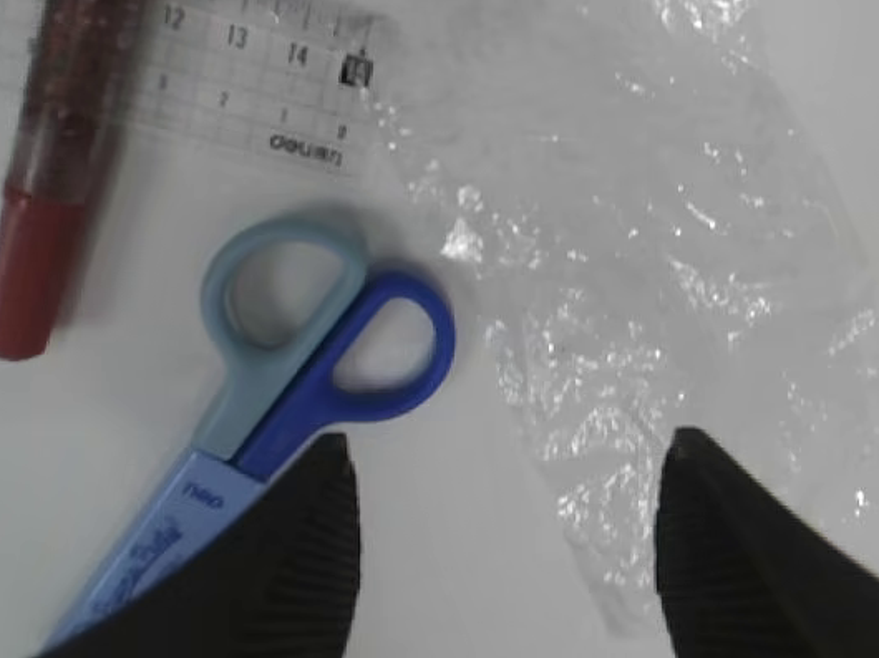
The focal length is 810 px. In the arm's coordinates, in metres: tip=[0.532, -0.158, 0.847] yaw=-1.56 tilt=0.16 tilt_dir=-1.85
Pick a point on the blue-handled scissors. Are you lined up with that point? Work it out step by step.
Blue-handled scissors: pixel (296, 358)
Going straight down, the gripper lands at: (456, 277)
Offset right in the picture ≈ -0.034 m
Offset up in the picture ≈ -0.013 m
Picture right, in the arm's axes = (cos(yaw), sin(yaw)) = (cos(-1.56), sin(-1.56)) = (0.011, -1.000)
Picture up, in the arm's axes = (-sin(yaw), cos(yaw)) = (1.000, 0.011)
Move = offset right * picture right + offset up * picture up = -0.034 * (0.011, -1.000) + (-0.013) * (1.000, 0.011) = (-0.013, 0.034) m
Target = tip + move = (0.532, -0.158) + (-0.013, 0.034) = (0.519, -0.124) m
Distance to move = sqrt((-0.013)^2 + 0.034^2) = 0.036 m
Lined up (within 0.02 m)? 0.036 >= 0.02, so no
